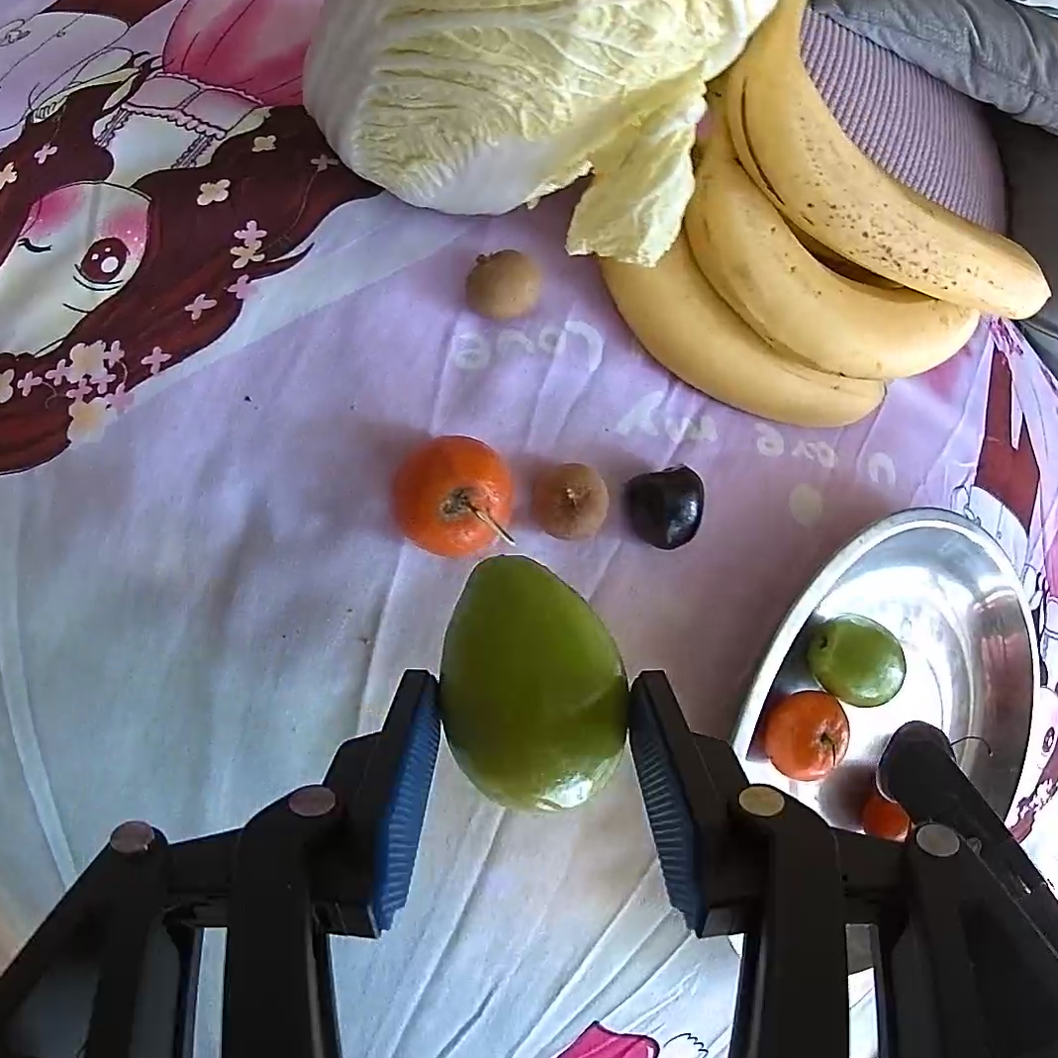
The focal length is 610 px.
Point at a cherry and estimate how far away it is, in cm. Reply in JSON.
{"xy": [663, 507], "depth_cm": 21.1}
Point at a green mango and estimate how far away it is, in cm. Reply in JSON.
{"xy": [534, 682], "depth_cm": 11.2}
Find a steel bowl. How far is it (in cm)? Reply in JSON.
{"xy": [990, 566], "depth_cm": 24.9}
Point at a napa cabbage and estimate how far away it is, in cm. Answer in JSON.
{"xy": [542, 12], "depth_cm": 9.4}
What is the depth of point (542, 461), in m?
0.217
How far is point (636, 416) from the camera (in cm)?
23.2
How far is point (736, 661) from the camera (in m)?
0.233
